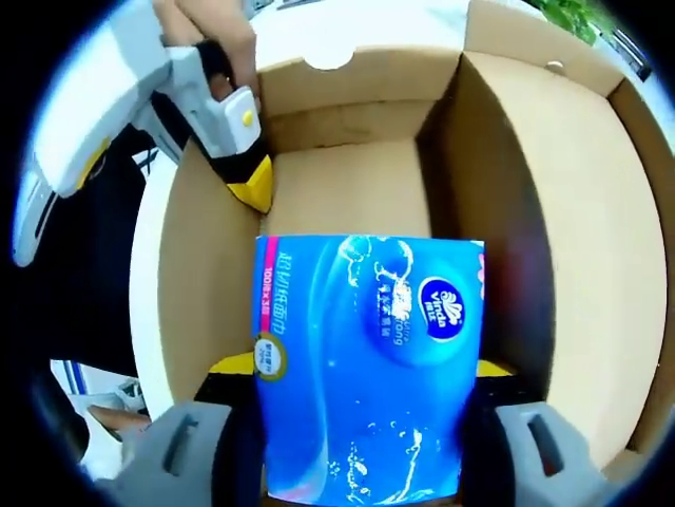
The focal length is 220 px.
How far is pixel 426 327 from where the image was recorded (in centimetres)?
6.9

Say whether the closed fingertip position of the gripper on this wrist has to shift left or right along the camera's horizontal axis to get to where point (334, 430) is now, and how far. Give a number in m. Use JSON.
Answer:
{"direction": "left", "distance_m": 0.018}

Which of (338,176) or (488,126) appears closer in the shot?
(488,126)

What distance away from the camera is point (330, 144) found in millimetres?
161

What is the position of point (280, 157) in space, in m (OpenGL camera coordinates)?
(-0.061, 0.083, -0.167)

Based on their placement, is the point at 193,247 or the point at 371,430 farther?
the point at 193,247

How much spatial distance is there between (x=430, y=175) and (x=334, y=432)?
0.536 feet

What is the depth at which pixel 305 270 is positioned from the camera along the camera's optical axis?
0.07 metres

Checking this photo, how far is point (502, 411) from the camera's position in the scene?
0.160 feet

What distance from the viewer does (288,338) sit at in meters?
0.07

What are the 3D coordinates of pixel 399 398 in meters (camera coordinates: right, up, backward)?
(0.016, -0.048, -0.064)

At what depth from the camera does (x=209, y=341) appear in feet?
0.33

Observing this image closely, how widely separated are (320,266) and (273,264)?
0.057 feet

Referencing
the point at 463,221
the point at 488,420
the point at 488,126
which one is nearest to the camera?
the point at 488,420

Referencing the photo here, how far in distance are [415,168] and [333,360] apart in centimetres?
14.0

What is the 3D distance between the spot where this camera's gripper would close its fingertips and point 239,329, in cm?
8.9

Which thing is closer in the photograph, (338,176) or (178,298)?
(178,298)

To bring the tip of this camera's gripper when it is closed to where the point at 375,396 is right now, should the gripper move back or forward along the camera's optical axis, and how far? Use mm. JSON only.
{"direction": "back", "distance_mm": 62}

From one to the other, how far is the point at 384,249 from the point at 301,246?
29 mm

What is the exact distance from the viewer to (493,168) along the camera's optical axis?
0.272ft

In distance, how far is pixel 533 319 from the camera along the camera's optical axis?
6.0 cm

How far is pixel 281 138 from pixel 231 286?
0.12 meters

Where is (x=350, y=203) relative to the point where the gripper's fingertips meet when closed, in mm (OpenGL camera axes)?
(-13, 93, -25)

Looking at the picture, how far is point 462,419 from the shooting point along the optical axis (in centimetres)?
6.0

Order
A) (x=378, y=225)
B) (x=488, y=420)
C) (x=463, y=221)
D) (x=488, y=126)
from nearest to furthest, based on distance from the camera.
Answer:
(x=488, y=420) < (x=488, y=126) < (x=463, y=221) < (x=378, y=225)

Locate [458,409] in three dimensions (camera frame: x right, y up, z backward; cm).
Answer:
(3.9, -5.6, -6.1)

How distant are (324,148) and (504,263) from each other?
15.1 cm
